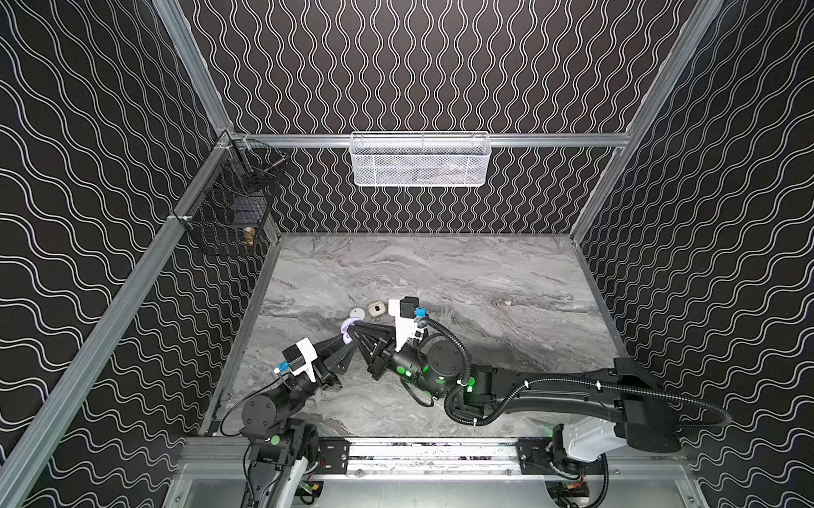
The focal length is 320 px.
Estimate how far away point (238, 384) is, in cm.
88.0
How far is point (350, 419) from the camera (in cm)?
81.8
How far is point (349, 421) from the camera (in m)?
0.817
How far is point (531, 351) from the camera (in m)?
0.937
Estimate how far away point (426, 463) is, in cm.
75.5
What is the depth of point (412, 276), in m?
1.105
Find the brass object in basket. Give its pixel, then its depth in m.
(249, 231), 0.837 m
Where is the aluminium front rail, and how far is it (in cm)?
(372, 460), 76.7 cm
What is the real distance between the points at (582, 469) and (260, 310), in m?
0.956
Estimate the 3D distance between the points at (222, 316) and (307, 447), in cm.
49.3
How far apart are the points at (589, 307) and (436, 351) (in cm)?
76.4
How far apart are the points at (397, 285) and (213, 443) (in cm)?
65.8
